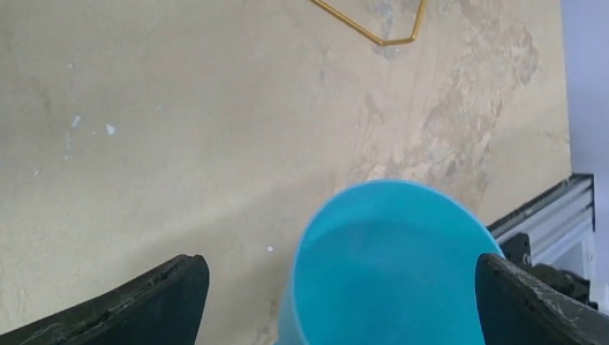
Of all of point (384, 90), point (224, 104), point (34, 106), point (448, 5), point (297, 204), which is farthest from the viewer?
point (448, 5)

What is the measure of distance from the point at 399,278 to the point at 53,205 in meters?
0.253

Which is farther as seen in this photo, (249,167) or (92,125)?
(249,167)

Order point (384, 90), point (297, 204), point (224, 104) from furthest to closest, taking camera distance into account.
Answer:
point (384, 90) → point (297, 204) → point (224, 104)

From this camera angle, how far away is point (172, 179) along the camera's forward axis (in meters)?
0.392

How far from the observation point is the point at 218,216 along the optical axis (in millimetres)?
417

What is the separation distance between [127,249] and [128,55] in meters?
0.140

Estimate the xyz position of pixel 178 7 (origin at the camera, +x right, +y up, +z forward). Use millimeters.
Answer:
(-92, 122, 383)

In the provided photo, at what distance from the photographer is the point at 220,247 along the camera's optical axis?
42.0 centimetres

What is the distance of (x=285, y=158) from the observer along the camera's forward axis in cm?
44.6

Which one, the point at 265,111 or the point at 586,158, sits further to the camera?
the point at 586,158

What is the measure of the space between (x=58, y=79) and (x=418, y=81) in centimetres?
33.8

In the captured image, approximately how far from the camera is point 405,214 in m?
0.194

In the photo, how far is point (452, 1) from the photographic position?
54.7cm

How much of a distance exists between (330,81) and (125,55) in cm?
17.9

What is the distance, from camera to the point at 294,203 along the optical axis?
455 millimetres

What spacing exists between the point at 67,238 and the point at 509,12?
1.794 feet

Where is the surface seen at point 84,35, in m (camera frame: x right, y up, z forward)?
(-0.146, 0.092, 0.351)

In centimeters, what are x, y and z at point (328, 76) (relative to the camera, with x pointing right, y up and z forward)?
(2.3, 8.9, 46.3)

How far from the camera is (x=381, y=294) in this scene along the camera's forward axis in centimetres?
21.2

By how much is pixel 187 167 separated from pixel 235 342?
0.158 m

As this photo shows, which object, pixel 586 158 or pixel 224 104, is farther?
pixel 586 158

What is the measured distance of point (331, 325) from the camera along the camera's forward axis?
21.6 centimetres
